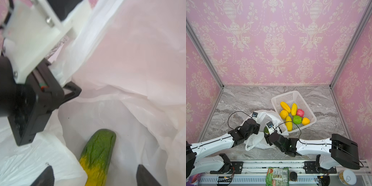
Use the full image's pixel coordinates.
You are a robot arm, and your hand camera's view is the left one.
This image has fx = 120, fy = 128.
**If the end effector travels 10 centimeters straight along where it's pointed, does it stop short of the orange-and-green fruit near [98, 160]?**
no

